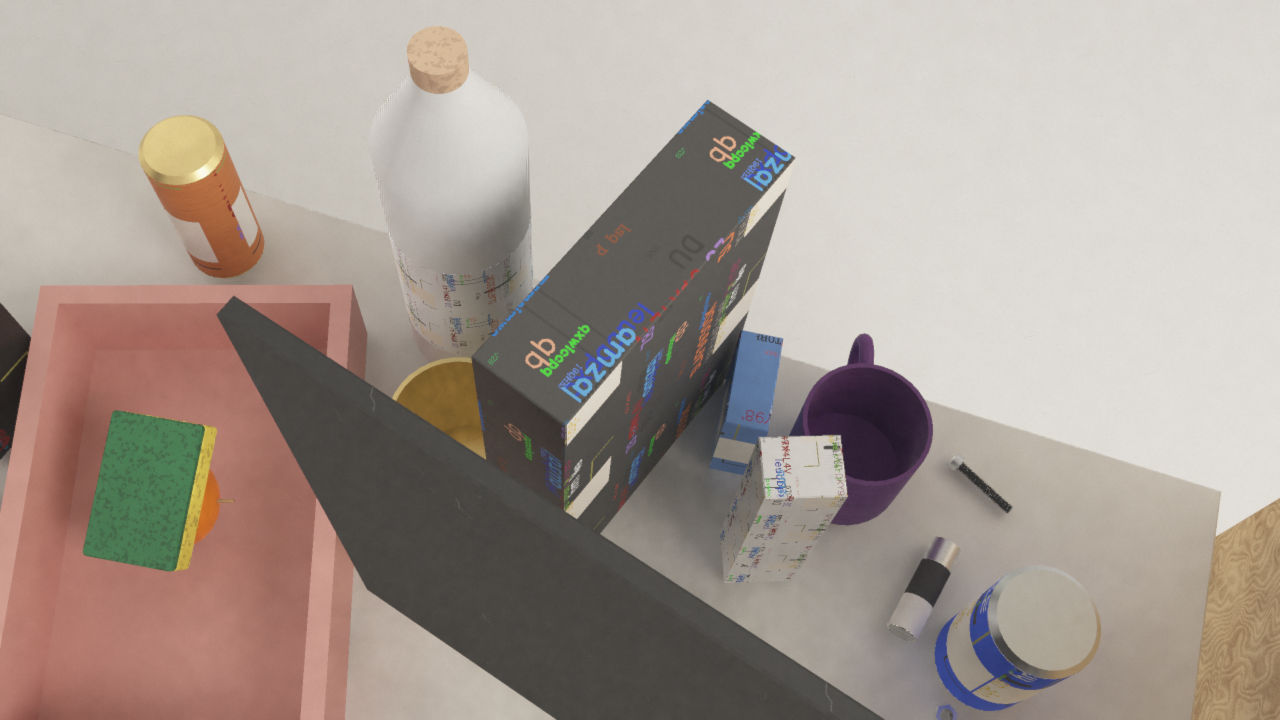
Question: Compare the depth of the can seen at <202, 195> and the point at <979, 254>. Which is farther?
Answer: That would be the point at <979, 254>.

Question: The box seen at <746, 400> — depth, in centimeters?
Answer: The box seen at <746, 400> sits about 81.3 cm away.

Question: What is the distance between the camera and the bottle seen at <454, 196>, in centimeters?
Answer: Maybe 68.8 cm.

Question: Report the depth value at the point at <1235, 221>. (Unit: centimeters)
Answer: 177.0 cm or so.

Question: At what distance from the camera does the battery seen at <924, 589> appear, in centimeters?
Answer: I'd say 83.8 cm.

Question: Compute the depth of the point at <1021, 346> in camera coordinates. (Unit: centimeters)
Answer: Estimated at 167.1 cm.

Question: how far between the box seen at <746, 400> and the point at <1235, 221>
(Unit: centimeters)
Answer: Roughly 124.0 cm.

